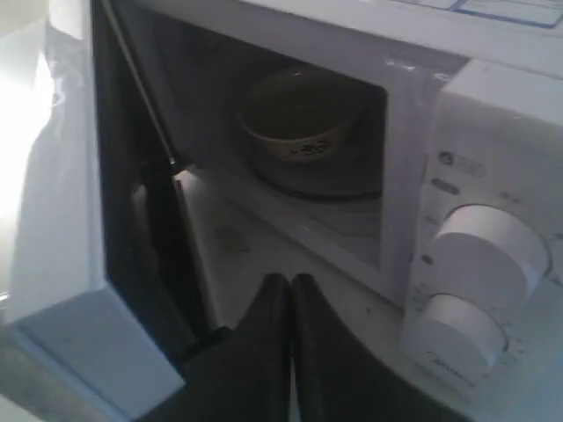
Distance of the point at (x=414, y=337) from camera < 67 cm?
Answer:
Yep
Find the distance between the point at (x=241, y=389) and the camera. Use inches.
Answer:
2.6 in
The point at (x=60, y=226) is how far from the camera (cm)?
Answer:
15.2 cm
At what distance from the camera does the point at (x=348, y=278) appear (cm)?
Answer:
41.6 cm
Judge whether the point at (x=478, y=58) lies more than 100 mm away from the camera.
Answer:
Yep
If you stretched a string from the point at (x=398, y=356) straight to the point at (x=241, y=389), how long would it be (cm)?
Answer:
32.8 cm
